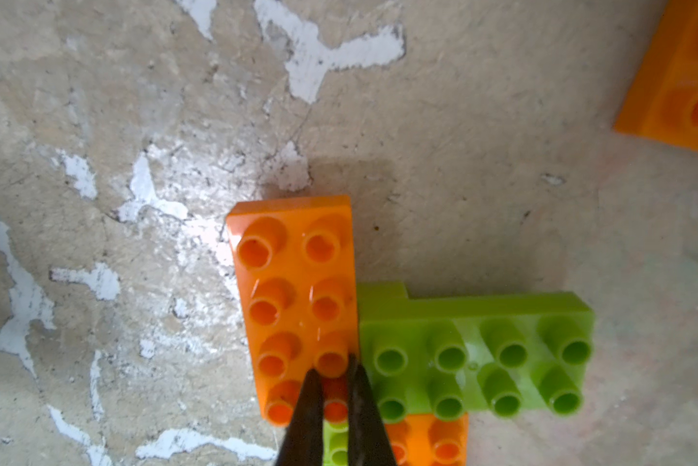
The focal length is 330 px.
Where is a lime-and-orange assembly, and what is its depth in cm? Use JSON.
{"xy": [457, 355], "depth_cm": 8.9}
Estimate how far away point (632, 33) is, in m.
0.085
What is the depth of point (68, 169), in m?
0.100
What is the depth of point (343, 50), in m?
0.088
